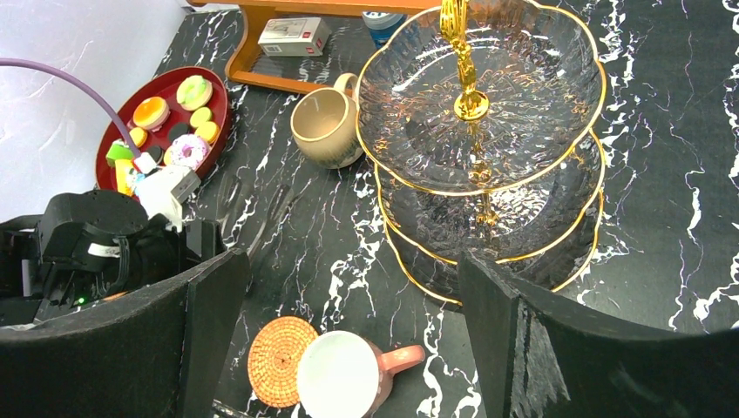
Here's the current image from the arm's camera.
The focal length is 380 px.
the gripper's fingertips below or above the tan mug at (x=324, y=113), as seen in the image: Below.
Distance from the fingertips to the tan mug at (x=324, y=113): 412 mm.
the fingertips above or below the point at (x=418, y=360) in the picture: Above.
